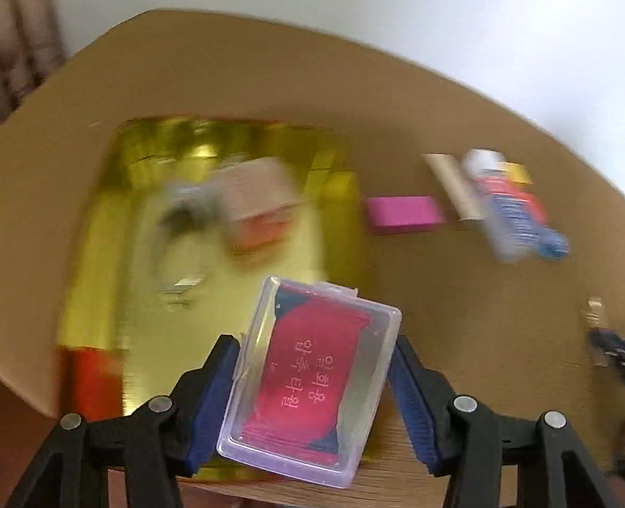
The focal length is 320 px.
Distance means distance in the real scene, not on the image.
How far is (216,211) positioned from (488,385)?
25.1 cm

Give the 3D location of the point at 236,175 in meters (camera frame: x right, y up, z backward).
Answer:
(-0.052, 0.054, -0.213)

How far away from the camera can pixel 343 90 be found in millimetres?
347

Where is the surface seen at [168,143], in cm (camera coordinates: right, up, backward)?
(-11.4, 8.7, -22.5)

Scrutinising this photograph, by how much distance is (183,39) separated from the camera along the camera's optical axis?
0.351 meters

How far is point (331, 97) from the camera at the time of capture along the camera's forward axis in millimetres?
335

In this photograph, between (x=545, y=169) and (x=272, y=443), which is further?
(x=545, y=169)

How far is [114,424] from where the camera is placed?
66 mm

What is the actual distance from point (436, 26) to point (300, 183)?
15.55 inches

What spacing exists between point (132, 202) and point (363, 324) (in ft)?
0.694

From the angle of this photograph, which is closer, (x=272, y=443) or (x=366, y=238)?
(x=272, y=443)

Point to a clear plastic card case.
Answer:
(313, 380)

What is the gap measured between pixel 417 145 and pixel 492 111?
22.4 cm

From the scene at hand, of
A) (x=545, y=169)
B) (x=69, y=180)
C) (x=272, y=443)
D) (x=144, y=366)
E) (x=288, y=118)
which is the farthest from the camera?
(x=545, y=169)

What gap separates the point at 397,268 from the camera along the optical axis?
25.0cm

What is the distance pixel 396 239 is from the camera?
26.3cm

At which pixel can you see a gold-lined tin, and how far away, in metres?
(234, 126), 0.225 metres

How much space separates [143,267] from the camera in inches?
8.13

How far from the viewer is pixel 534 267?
0.288m
